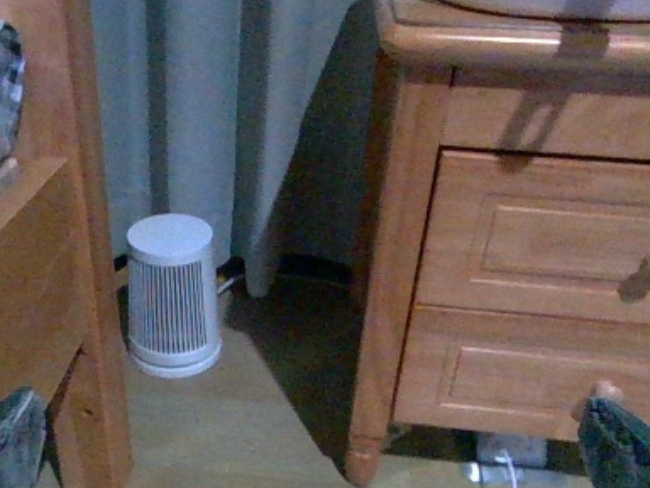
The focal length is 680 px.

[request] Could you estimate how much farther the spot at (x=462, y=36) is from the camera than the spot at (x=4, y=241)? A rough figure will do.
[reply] ~9 centimetres
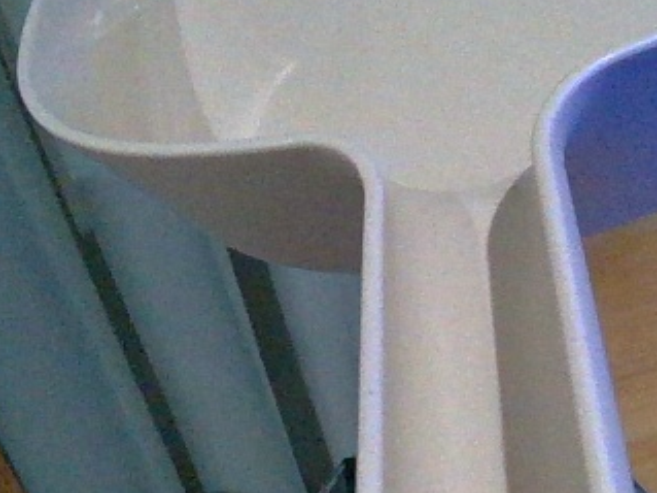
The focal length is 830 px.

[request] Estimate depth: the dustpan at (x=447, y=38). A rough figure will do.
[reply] ~23 centimetres
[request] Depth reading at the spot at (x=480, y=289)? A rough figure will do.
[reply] ~11 centimetres
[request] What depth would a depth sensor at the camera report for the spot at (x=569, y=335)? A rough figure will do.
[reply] ~8 centimetres
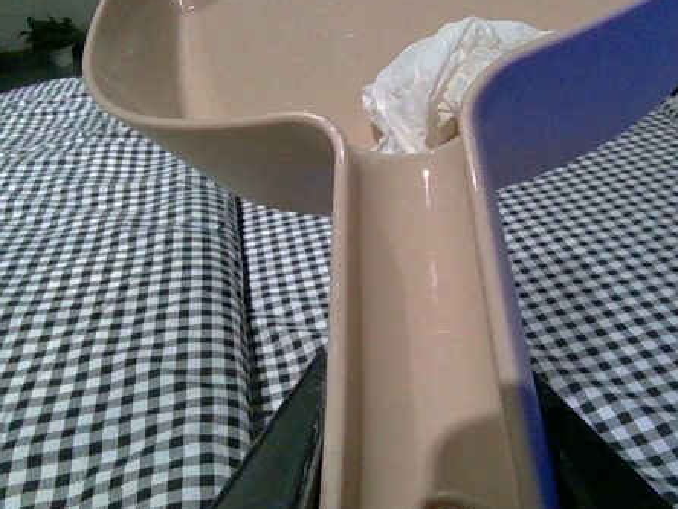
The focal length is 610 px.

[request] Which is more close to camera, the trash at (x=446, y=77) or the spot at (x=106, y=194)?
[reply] the trash at (x=446, y=77)
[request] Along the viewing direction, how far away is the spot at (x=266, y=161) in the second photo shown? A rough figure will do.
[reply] ~13 centimetres
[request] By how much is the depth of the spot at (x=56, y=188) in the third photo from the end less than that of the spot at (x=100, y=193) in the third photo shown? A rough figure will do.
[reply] 42 centimetres
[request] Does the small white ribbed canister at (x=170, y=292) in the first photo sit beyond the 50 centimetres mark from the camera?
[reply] yes
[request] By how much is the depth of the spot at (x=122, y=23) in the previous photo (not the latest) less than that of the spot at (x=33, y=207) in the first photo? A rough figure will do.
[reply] 15 centimetres
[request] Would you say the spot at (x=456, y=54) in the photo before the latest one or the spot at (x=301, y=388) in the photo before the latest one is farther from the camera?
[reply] the spot at (x=301, y=388) in the photo before the latest one
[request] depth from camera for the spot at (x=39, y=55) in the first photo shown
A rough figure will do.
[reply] ~44 centimetres
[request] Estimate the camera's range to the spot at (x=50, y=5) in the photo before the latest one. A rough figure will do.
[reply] ~22 centimetres
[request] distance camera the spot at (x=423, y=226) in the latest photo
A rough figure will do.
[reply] ~11 centimetres
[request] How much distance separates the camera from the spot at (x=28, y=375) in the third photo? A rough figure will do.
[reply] ~54 centimetres
